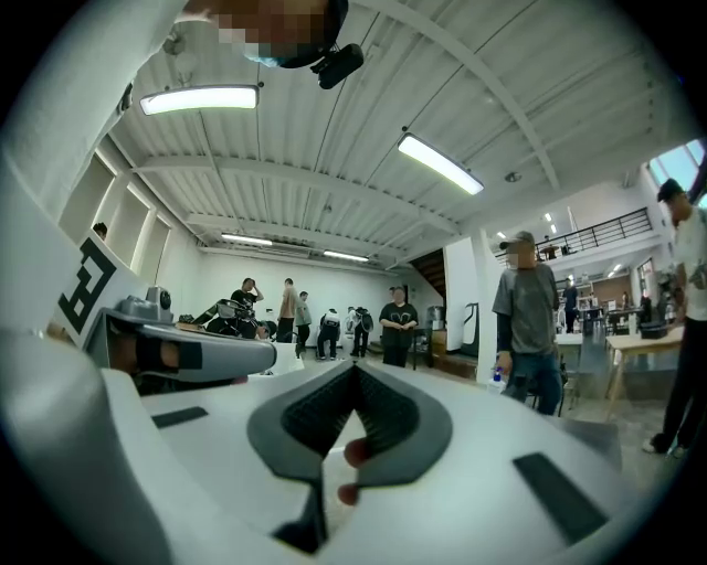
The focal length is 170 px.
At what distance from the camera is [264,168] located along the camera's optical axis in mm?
1752

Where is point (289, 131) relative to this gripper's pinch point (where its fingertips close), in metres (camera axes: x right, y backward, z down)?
(-0.673, -1.244, -1.625)

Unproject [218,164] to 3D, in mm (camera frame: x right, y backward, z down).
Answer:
(-1769, -1540, -1500)

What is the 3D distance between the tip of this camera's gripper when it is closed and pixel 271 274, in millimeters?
4585

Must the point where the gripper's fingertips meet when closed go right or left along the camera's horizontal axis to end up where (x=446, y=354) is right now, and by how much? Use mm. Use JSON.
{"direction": "right", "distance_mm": 1703}

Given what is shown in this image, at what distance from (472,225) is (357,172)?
198.4 cm

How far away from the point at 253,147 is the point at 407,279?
4.414 meters

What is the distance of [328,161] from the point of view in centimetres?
178.1

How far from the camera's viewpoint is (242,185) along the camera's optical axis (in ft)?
7.215

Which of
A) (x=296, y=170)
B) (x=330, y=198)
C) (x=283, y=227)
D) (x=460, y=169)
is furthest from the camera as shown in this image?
(x=283, y=227)

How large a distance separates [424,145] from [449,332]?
2.894 meters

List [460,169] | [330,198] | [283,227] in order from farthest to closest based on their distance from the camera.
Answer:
[283,227] > [330,198] > [460,169]

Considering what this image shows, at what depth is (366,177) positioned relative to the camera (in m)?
2.019

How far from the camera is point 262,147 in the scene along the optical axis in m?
1.511

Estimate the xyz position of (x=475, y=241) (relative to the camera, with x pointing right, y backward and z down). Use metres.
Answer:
(1.953, -2.304, -0.630)

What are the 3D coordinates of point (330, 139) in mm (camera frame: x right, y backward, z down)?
(-251, -1464, -1508)

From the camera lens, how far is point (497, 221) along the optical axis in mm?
1891

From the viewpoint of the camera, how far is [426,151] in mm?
1221

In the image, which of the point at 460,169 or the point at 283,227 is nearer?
the point at 460,169

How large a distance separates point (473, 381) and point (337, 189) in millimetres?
3497

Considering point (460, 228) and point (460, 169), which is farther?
point (460, 228)

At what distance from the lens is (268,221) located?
3.290 meters

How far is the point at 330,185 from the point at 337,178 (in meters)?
0.172

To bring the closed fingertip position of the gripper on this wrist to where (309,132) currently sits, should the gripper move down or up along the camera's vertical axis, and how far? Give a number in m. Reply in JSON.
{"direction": "up", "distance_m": 1.604}

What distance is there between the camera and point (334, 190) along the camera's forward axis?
6.716 feet

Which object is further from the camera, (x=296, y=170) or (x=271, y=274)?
(x=271, y=274)

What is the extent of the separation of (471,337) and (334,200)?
3279mm
